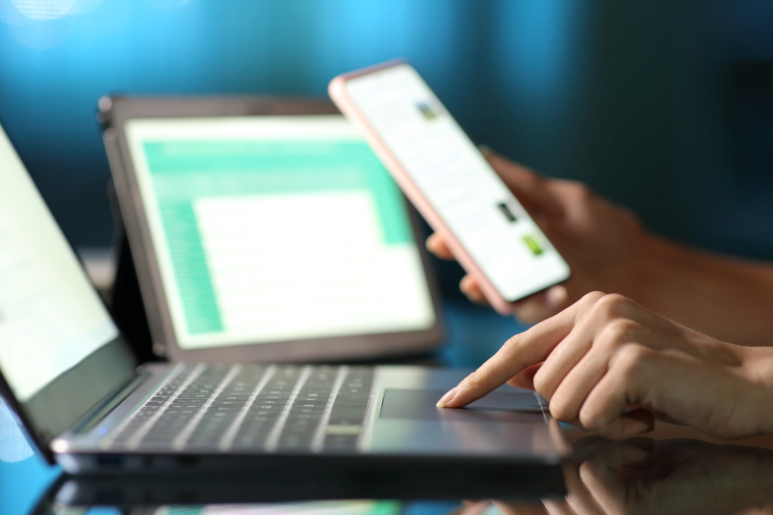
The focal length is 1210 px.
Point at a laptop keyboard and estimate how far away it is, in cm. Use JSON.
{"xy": [254, 409], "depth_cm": 45.8}
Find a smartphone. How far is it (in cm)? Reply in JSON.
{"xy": [449, 181], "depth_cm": 63.0}
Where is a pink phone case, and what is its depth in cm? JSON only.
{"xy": [408, 182], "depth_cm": 61.9}
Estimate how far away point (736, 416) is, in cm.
43.0
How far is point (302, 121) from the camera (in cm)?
70.4
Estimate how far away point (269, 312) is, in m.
0.644
